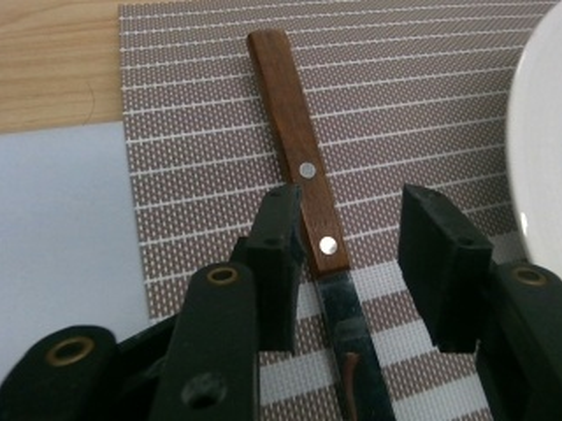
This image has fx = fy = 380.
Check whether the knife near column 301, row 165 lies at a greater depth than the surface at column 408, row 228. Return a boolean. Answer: true
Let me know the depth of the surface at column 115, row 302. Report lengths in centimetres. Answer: The camera is 12.9 cm from the surface at column 115, row 302.
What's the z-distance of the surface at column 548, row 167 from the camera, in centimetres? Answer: It's 12.7 cm away.
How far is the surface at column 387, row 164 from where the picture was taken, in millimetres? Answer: About 154 mm from the camera.
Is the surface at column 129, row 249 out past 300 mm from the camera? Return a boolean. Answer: false
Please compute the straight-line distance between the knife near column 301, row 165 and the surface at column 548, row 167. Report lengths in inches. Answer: Estimated: 3.5 in.
